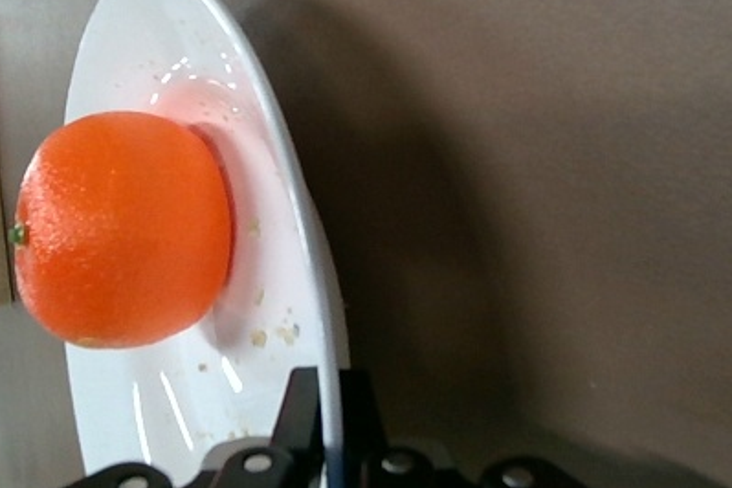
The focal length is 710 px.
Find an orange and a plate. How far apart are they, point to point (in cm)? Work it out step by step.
Orange: pixel (122, 215), depth ≈ 19.7 cm
Plate: pixel (167, 52), depth ≈ 22.1 cm
Offset in the image plane ≈ 4.9 cm
Depth offset = 22.1 − 19.7 = 2.4 cm
Straight-line distance = √(offset in the image plane² + depth offset²) = √(4.9² + 2.4²) = 5.5 cm
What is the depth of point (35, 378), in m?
0.556
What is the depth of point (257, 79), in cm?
14.2
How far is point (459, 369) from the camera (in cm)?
16.4
